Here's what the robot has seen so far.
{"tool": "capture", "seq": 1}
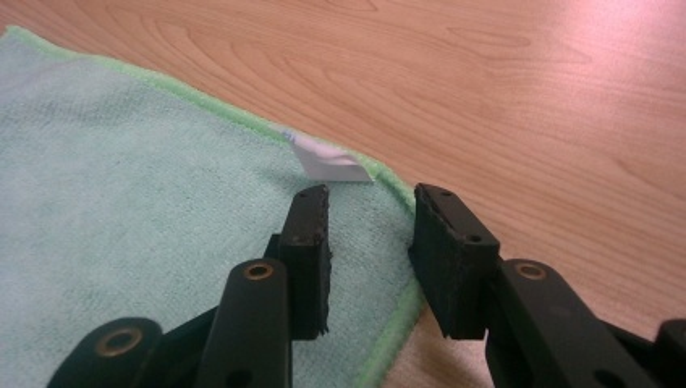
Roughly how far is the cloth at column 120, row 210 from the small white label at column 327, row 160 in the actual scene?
About 8.2 centimeters.
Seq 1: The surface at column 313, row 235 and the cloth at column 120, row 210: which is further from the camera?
The cloth at column 120, row 210 is further.
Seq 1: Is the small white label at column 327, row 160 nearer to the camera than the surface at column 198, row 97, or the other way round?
The small white label at column 327, row 160, by the look of it.
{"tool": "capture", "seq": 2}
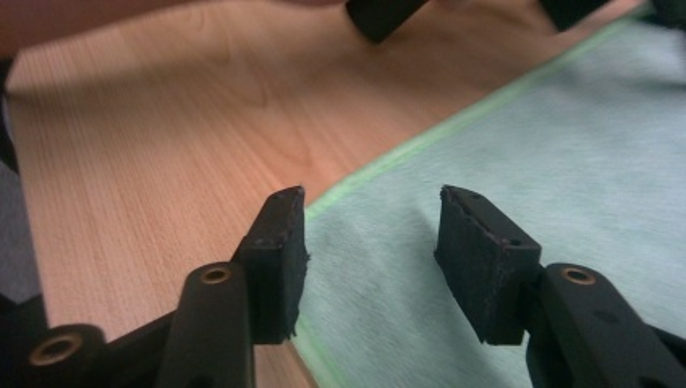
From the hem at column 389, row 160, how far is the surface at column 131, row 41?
About 16.3 centimeters, straight-line.
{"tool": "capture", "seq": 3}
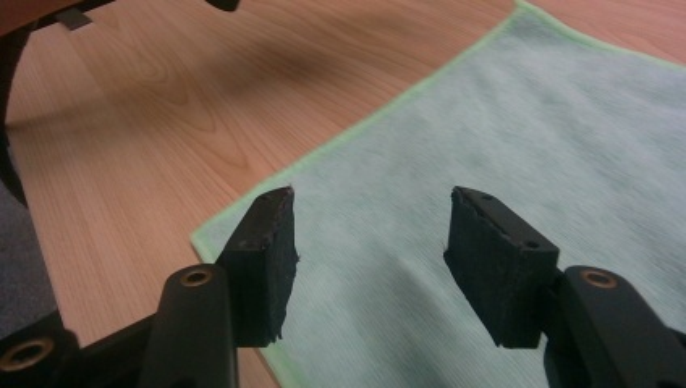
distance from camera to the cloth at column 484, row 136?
17.9 centimeters.
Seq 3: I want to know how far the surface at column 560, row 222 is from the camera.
14.4 centimeters.
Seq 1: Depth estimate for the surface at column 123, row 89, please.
About 16.0 centimeters.
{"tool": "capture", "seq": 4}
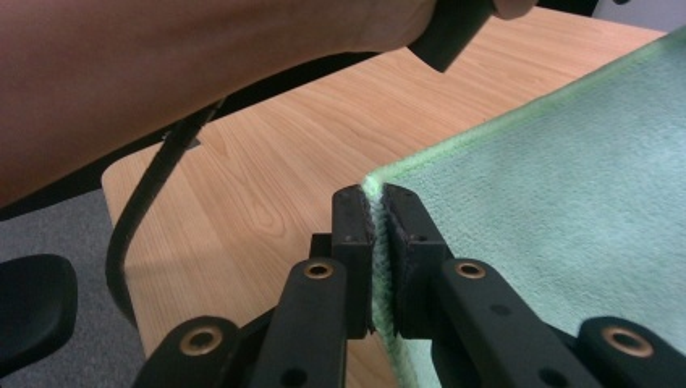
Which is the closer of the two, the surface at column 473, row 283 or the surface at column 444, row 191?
The surface at column 473, row 283 is closer to the camera.
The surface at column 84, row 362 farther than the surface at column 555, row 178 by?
Around 73.0 centimeters, I think.
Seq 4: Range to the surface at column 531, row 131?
That's 15.1 centimeters.
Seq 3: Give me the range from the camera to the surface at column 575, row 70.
I'd estimate 20.3 centimeters.
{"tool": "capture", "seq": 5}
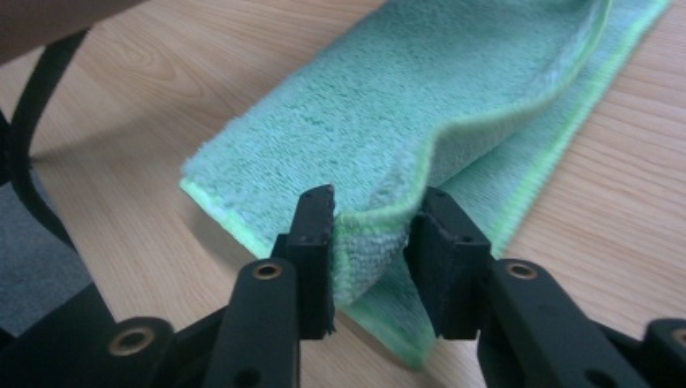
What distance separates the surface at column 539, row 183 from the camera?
Around 13.4 centimeters.
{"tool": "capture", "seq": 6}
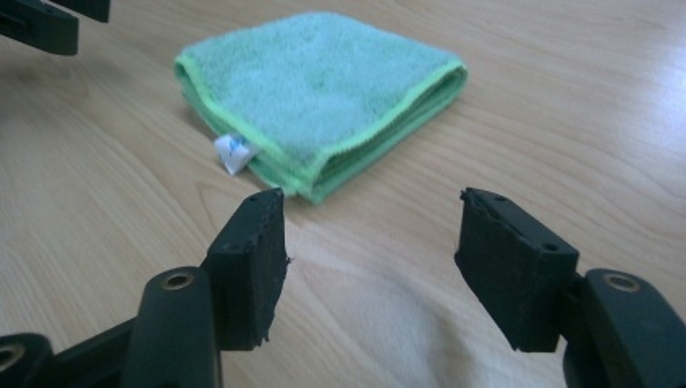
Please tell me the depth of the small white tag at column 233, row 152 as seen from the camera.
Approximately 17.0 centimeters.
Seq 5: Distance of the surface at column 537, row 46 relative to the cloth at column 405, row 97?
Roughly 7.5 centimeters in a straight line.
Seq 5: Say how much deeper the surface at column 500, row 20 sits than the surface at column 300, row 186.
by 4.7 centimeters
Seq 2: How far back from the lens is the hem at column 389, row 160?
Looks like 13.6 centimeters.
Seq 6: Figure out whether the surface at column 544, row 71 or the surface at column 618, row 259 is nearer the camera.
The surface at column 618, row 259 is closer.
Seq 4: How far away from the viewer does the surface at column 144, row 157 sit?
I'd estimate 33.0 centimeters.
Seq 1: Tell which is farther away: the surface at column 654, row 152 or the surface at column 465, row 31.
The surface at column 465, row 31 is further.
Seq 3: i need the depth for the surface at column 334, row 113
Approximately 20.3 centimeters.
